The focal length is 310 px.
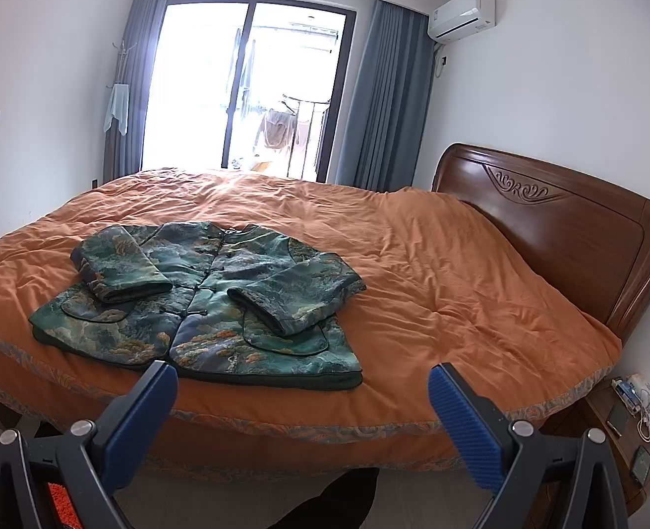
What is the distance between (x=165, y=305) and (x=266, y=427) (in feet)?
0.860

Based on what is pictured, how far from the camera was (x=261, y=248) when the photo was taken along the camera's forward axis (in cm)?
79.8

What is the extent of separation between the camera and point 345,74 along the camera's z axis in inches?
99.21

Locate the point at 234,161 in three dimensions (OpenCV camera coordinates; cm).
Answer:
(-92.9, -109.2, 296.5)

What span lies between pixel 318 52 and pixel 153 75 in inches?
67.94

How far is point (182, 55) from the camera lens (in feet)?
7.825

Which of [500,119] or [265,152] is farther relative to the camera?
[265,152]

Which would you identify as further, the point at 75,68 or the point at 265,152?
the point at 265,152

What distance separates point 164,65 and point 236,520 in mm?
3610

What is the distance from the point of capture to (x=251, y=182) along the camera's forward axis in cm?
158.3

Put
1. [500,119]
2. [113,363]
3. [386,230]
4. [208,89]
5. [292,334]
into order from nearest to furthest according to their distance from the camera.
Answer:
1. [113,363]
2. [292,334]
3. [386,230]
4. [500,119]
5. [208,89]

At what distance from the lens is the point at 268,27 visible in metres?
2.464

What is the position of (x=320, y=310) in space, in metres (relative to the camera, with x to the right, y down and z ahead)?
(-0.008, 0.084, 0.552)

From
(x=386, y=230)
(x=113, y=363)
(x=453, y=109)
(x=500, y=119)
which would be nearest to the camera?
(x=113, y=363)

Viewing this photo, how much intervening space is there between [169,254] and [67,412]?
1.412 feet

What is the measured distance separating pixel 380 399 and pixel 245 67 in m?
3.160

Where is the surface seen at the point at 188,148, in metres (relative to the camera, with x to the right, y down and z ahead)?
(-1.392, -1.224, 2.771)

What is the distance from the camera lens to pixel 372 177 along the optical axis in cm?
274.5

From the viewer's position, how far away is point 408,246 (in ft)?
3.719

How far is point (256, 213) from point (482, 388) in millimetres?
925

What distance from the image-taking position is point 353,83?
245.3 centimetres

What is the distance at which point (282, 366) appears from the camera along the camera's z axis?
15.73 inches

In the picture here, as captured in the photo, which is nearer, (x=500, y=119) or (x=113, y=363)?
(x=113, y=363)
